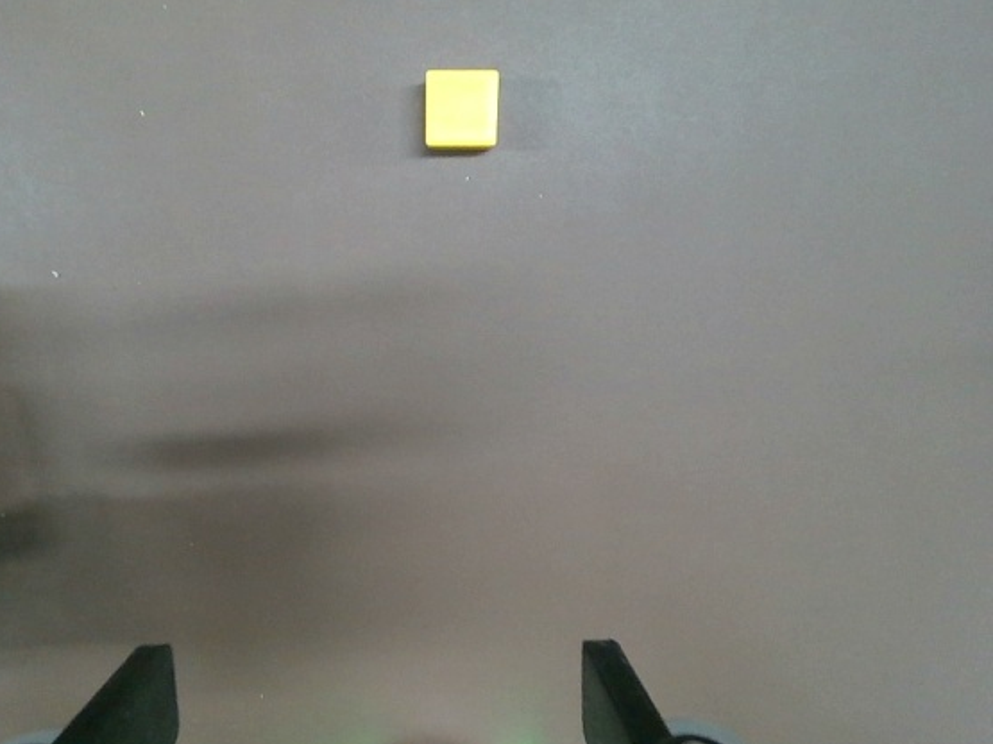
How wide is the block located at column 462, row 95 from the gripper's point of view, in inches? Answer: 2.0 inches
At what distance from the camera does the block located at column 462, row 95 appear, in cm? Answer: 48.2 centimeters
